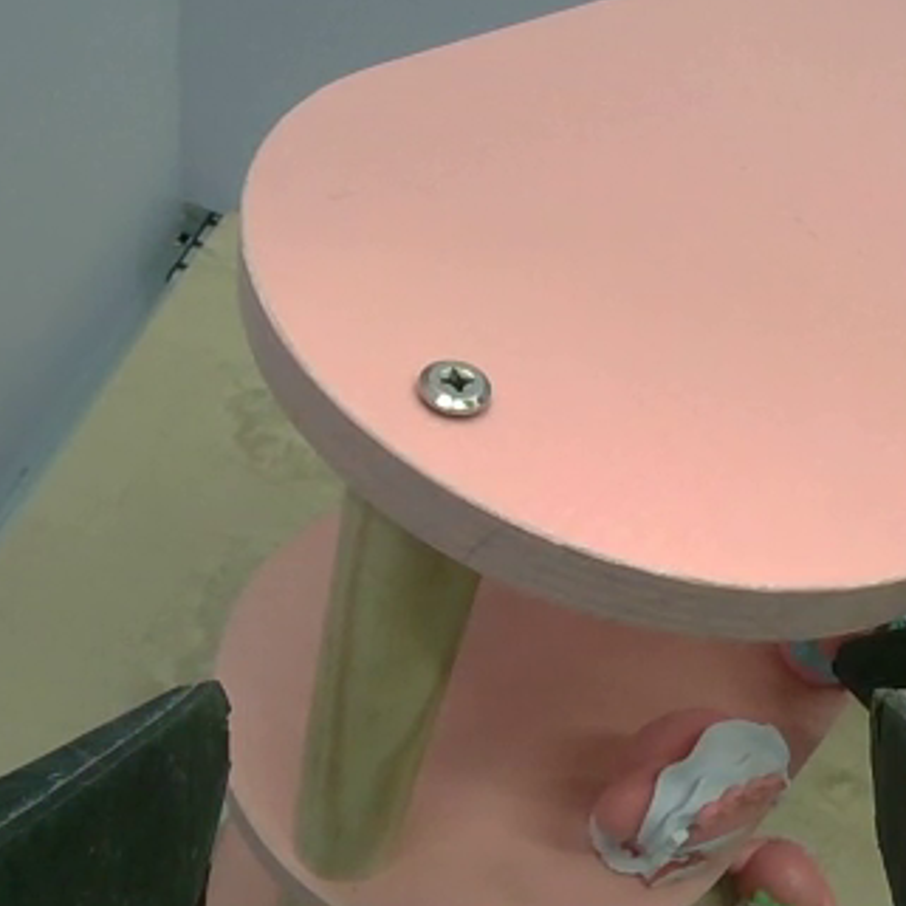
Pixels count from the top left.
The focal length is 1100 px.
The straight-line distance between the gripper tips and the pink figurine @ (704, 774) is 14.5 cm.
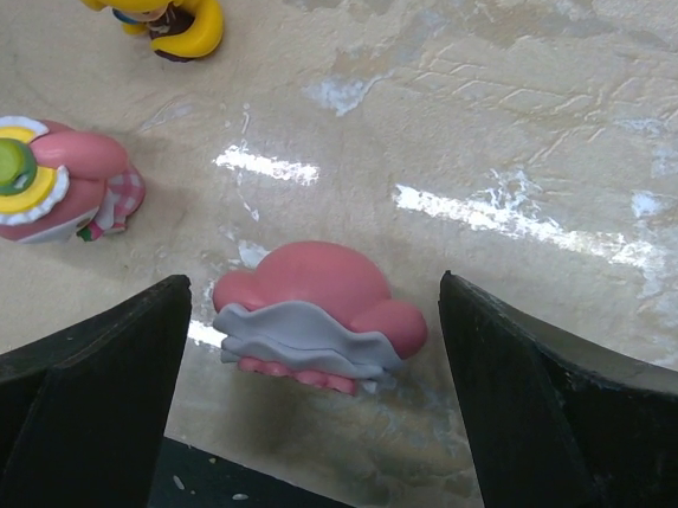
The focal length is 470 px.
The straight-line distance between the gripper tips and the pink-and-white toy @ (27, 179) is 8.9 cm.
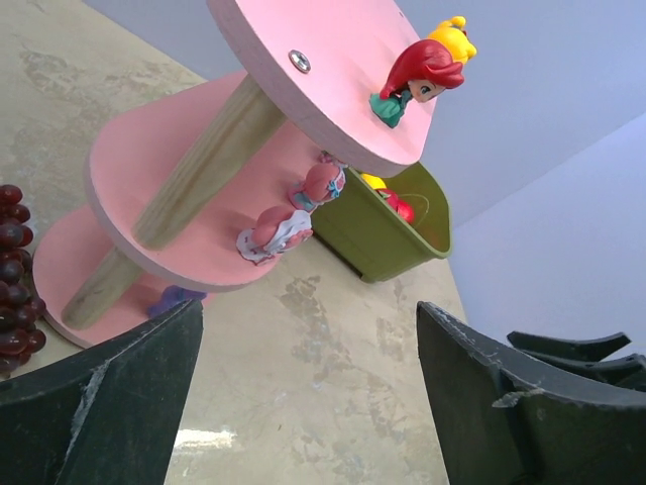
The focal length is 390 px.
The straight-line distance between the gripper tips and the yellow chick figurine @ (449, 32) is 26.7 cm.
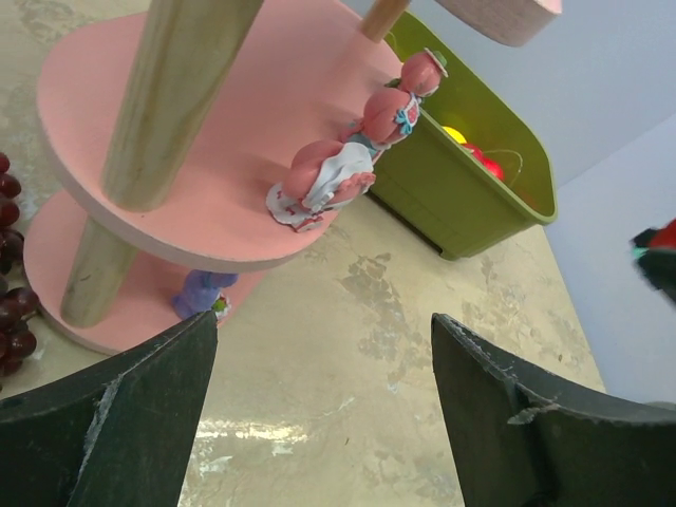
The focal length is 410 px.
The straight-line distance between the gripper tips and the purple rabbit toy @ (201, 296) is 19.9 cm.
